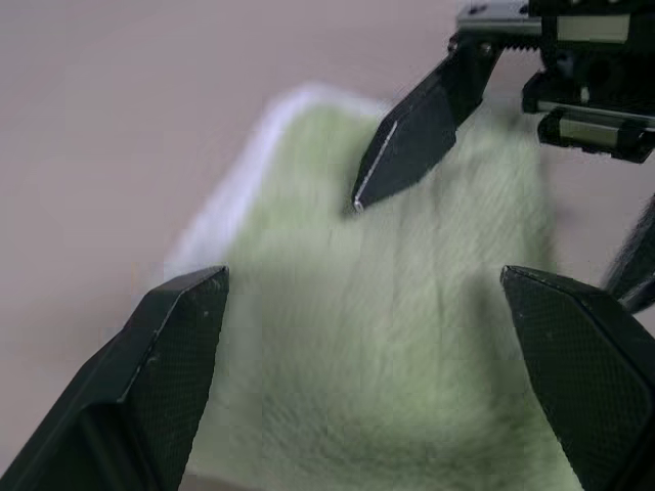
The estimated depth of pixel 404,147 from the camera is 12.9 cm.
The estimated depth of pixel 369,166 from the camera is 12.3 cm.
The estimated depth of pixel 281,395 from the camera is 8.9 cm.
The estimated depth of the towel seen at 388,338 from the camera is 9.8 cm.
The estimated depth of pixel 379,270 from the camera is 11.7 cm.
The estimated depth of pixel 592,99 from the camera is 12.0 cm.
